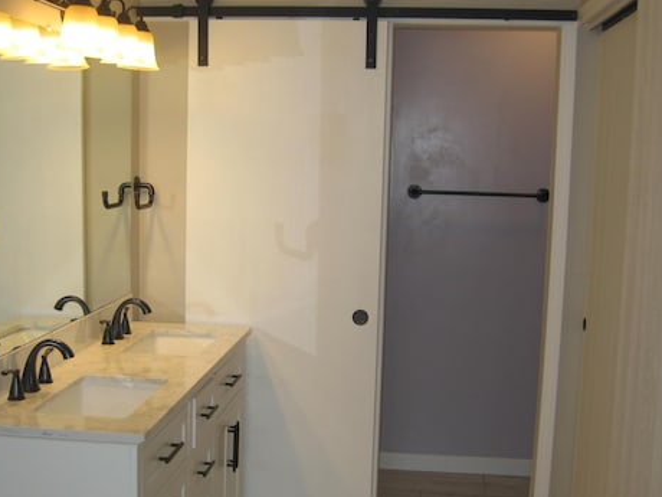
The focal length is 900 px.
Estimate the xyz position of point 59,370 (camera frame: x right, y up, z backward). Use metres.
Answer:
(-0.83, -0.37, -2.74)

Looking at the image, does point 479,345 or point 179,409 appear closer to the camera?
point 179,409

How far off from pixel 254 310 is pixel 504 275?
1483 millimetres

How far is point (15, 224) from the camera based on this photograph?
2.58 meters

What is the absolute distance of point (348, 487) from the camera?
361 centimetres

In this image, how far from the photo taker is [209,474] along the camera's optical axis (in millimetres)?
2985

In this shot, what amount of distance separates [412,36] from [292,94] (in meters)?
1.15

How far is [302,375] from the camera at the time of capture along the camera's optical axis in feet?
11.7

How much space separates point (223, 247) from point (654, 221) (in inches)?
66.0

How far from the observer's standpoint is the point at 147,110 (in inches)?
140

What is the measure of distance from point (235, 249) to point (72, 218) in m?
0.75

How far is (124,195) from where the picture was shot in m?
3.42

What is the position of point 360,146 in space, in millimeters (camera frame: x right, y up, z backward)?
(113, 391, -3482)

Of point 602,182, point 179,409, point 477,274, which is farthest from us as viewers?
point 477,274

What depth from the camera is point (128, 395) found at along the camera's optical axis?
2.69 metres

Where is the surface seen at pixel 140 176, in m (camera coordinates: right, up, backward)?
(-0.76, 0.29, -3.58)

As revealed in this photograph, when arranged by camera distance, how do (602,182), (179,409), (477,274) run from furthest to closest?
1. (477,274)
2. (602,182)
3. (179,409)

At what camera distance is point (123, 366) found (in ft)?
9.20

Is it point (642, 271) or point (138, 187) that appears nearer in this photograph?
point (642, 271)

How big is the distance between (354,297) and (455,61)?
1.49 meters

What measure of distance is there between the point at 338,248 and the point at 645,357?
1315 mm

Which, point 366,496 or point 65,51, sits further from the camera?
point 366,496

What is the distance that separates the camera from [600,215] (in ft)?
10.8
